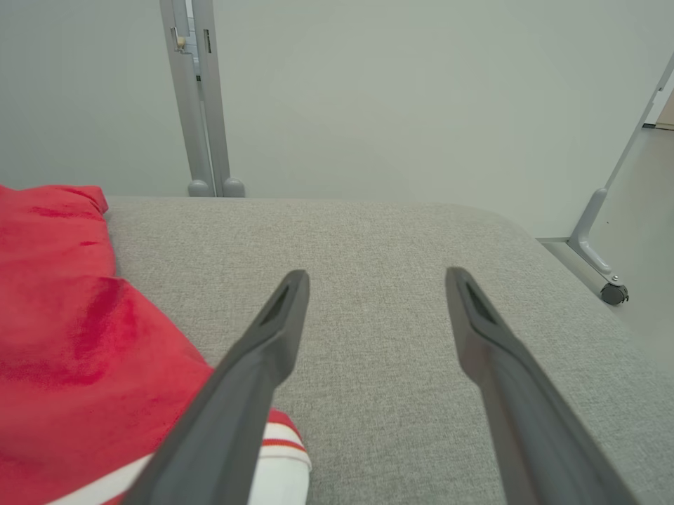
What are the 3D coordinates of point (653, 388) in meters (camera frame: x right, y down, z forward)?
(0.231, 0.100, 0.228)

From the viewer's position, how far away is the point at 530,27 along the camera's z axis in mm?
588

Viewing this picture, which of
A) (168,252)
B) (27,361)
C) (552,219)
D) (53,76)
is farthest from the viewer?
(552,219)

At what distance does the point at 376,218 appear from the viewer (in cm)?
38.1

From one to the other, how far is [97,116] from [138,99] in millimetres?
75

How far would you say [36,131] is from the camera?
578 millimetres

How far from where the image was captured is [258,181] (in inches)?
27.30

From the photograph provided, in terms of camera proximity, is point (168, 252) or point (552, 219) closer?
point (168, 252)

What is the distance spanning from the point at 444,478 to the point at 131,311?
7.79 inches

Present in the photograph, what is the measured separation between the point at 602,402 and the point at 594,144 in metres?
0.777

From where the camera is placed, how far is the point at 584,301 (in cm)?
30.2

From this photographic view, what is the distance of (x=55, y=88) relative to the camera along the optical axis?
0.545 metres

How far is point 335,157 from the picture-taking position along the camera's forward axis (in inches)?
26.90

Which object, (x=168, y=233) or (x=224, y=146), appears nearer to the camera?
(x=168, y=233)

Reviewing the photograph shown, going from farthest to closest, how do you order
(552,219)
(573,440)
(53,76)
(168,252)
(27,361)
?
1. (552,219)
2. (53,76)
3. (168,252)
4. (27,361)
5. (573,440)

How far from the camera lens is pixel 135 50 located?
1.741 ft

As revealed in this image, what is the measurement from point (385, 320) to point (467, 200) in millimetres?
631

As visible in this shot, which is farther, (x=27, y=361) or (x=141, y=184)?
(x=141, y=184)

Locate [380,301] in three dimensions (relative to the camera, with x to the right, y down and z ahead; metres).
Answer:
(0.035, 0.039, 0.268)

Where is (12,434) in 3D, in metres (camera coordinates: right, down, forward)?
(-0.139, 0.078, 0.151)

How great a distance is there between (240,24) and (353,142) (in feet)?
0.870

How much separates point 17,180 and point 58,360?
628 mm

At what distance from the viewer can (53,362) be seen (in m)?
0.182
